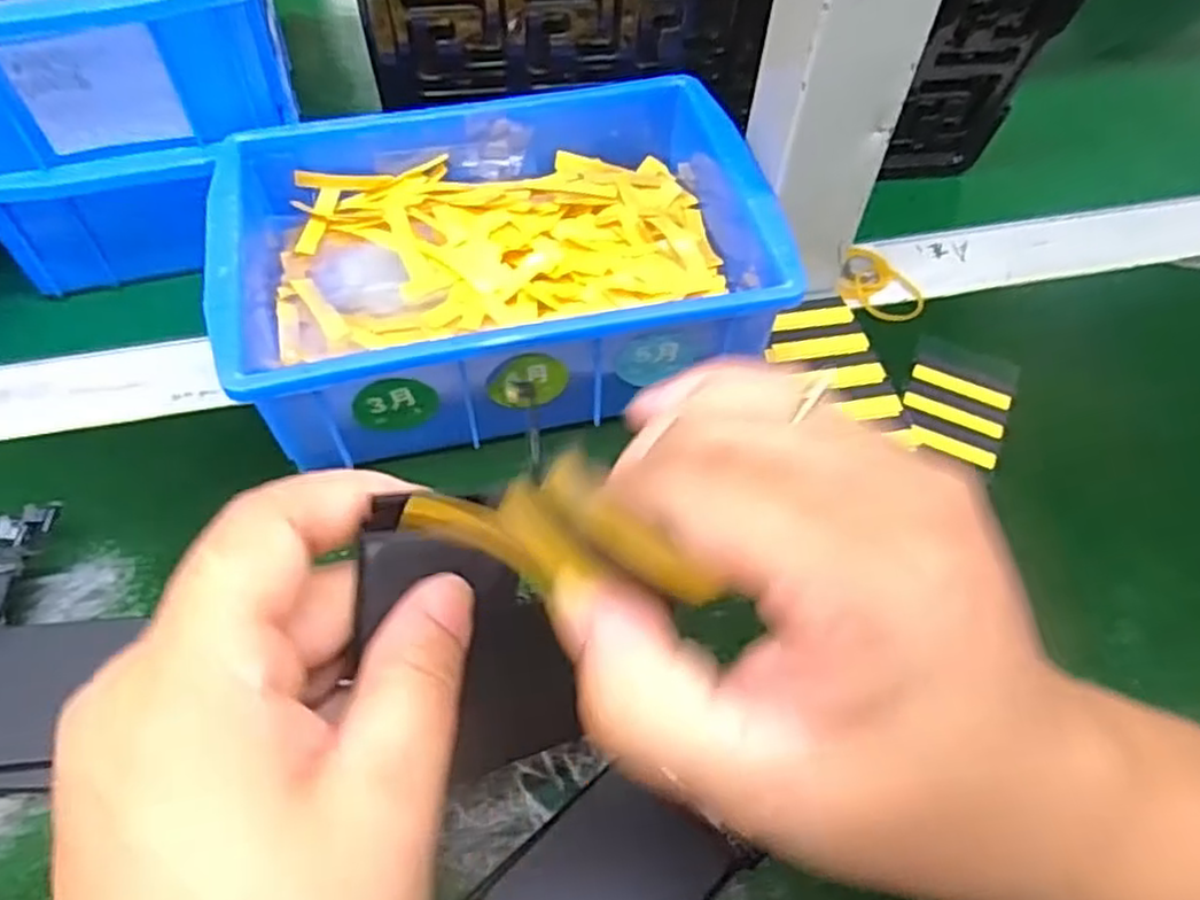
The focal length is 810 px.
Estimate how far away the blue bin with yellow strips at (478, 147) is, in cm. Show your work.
Edge pixels: (203, 315), (785, 212)
Actual span ≈ 23.4 cm
Span in the image = sqrt((785 - 203)^2 + (315 - 212)^2) = 591 px
Depth = focal length * actual span / span in the image = 810 * 23.4 / 591 = 32.1 cm
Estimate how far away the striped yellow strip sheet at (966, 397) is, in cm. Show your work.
Edge pixels: (975, 352), (943, 454)
Actual span ≈ 4.4 cm
Span in the image = sqrt((975 - 943)^2 + (454 - 352)^2) = 107 px
Depth = focal length * actual span / span in the image = 810 * 4.4 / 107 = 33.3 cm
